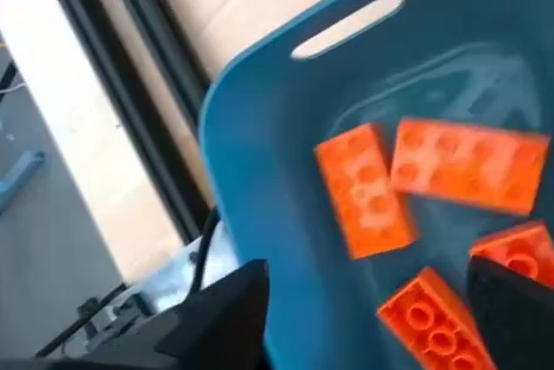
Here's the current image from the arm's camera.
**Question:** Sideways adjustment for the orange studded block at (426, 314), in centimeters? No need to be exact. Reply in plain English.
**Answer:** Measured sideways from the fingers, the position of the orange studded block at (426, 314) is 4 centimeters right.

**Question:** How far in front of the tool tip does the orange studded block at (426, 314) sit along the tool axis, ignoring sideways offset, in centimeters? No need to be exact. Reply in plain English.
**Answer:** The forward distance from the fingertips along the gripper's pointing direction to the orange studded block at (426, 314) is 7 centimeters.

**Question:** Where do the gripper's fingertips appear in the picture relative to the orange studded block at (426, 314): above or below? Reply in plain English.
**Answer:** The gripper's fingertips appear above the orange studded block at (426, 314) in the picture.

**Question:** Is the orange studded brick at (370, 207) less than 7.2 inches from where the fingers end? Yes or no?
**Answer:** Yes.

